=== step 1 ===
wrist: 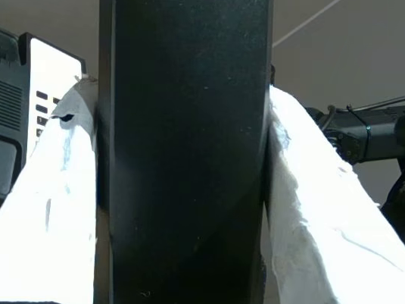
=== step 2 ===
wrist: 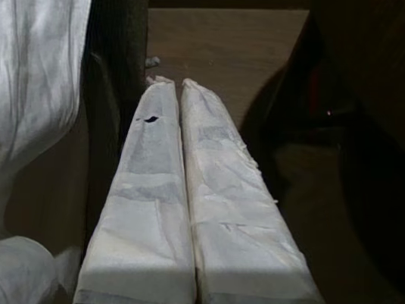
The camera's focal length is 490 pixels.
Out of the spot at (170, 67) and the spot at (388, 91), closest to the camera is the spot at (388, 91).
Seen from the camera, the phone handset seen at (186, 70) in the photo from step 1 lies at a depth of 11.6 cm.
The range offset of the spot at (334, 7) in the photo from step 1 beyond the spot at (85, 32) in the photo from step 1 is 30.1 cm.
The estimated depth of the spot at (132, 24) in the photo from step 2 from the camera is 51.8 cm.
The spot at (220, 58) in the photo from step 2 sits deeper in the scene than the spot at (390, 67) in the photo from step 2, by 53.6 cm.
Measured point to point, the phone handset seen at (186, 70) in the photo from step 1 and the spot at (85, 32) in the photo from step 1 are 71.3 cm apart.
